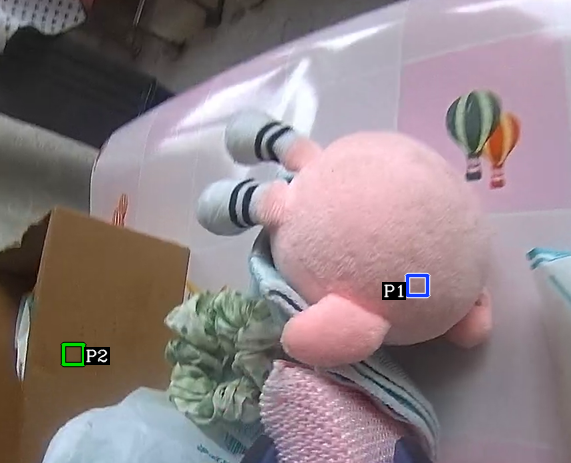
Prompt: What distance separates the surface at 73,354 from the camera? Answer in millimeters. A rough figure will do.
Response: 310

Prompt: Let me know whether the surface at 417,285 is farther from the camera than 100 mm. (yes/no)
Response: Yes

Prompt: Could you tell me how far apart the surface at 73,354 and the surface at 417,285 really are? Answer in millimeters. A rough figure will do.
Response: 248

